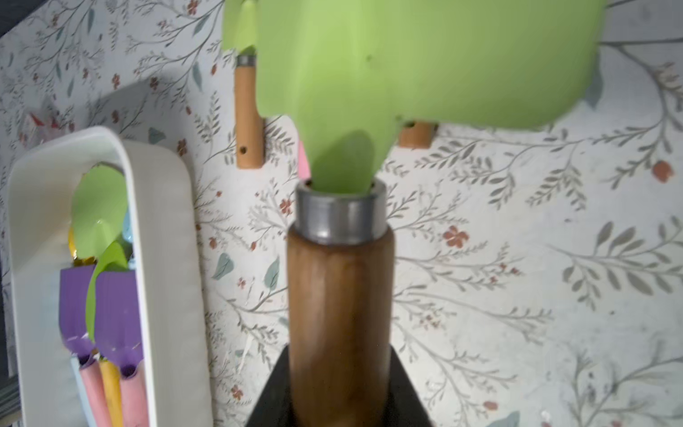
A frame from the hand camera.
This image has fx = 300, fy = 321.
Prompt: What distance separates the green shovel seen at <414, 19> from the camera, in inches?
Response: 2.1

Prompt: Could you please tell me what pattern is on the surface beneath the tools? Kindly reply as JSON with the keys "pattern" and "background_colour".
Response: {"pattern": "flowers and leafy sprigs", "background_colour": "white"}

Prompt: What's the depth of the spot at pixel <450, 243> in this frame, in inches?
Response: 8.1

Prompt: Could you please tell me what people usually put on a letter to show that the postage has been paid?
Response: A postage stamp

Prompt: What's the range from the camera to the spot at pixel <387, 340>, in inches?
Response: 2.6

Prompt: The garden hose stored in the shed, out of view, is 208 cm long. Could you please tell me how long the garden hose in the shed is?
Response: The garden hose in the shed is 208 cm long.

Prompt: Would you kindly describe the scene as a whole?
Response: A green-headed tool with a brown handle is held up close to the camera, with other tools lying on the surface behind it. On the left is a white container holding green, purple and other brightly coloured items.

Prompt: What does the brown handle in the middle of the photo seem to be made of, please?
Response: Wood, by the look of it

